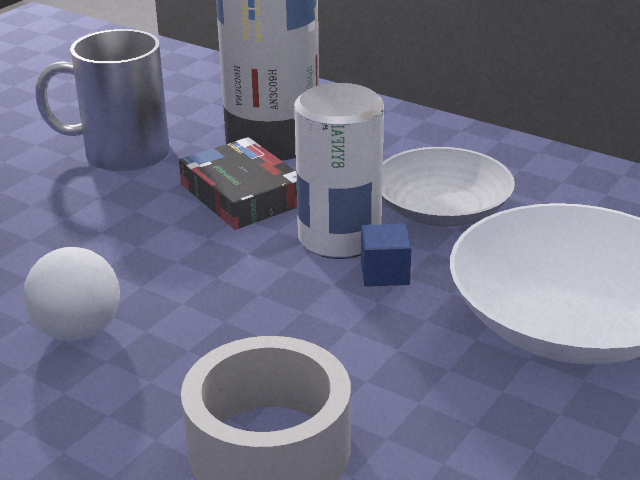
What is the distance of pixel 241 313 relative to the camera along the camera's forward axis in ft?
2.552

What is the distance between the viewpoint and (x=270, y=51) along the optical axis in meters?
0.915

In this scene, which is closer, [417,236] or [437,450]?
[437,450]

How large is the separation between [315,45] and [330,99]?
16.3 centimetres

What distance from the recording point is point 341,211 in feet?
2.651

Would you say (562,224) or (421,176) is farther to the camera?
(421,176)

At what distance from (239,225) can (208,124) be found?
0.195 m

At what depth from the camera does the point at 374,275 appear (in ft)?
2.618

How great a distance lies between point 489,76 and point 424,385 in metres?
0.650

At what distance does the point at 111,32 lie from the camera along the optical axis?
38.02 inches

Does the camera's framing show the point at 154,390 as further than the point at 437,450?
Yes

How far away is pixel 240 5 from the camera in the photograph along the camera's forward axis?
35.36 inches

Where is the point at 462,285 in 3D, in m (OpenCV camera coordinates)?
(0.098, 0.031, 0.742)

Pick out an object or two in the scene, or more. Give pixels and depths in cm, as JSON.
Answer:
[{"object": "bowl", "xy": [555, 280], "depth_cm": 79.9}]

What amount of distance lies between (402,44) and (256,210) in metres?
0.521

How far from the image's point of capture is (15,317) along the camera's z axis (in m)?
0.777

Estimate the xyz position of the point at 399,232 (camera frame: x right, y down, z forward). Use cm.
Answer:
(5.9, -0.6, 80.3)

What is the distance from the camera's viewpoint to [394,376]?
716mm
